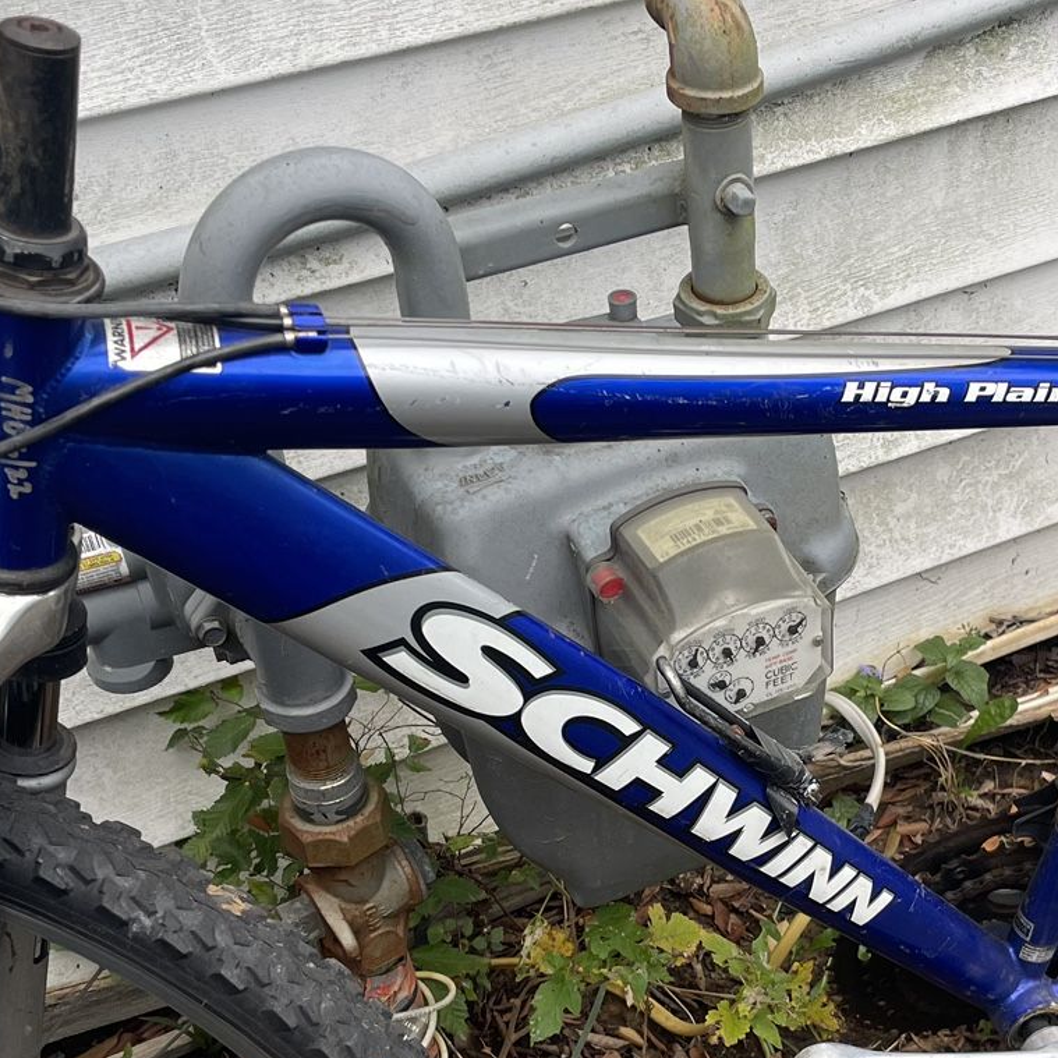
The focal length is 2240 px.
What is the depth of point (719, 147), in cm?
130.2
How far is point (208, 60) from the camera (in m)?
1.371
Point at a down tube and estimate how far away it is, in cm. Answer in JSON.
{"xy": [515, 692], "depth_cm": 124.2}
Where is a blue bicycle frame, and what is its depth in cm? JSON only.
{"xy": [646, 740], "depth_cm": 129.4}
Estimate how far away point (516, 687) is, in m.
1.240
